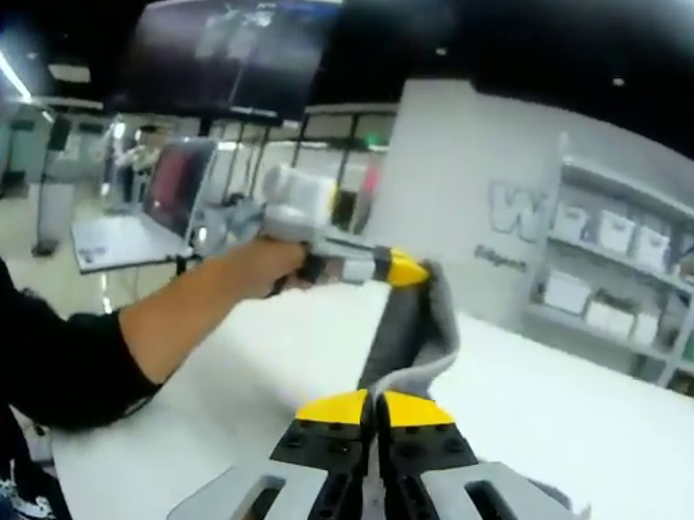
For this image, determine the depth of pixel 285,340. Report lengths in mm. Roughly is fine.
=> 573 mm
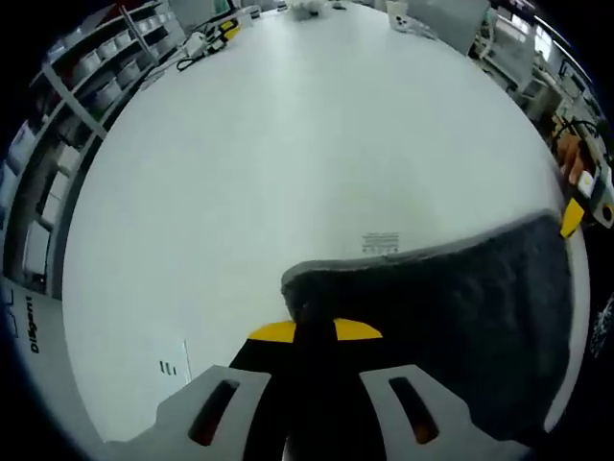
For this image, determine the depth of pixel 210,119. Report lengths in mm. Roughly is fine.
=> 233 mm
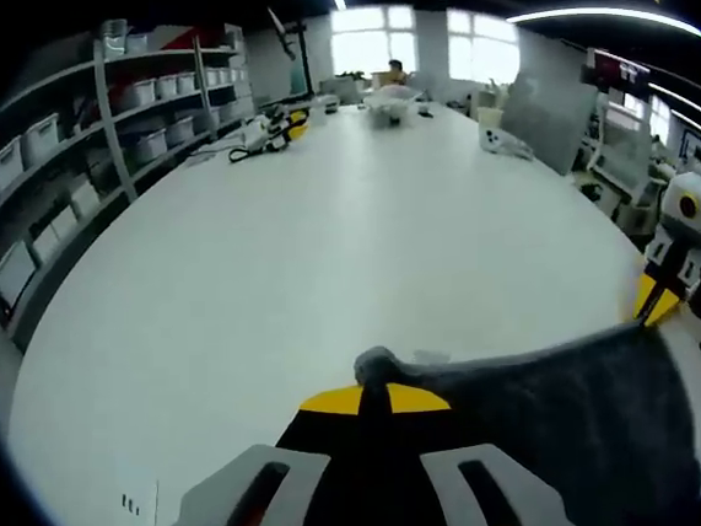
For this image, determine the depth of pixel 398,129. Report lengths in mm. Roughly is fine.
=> 692 mm
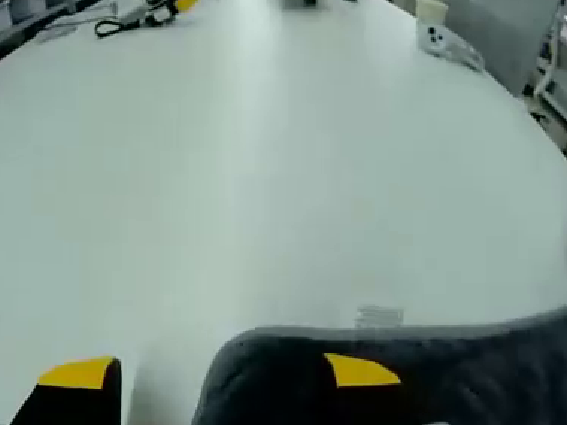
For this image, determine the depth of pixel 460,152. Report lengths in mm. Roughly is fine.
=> 276 mm
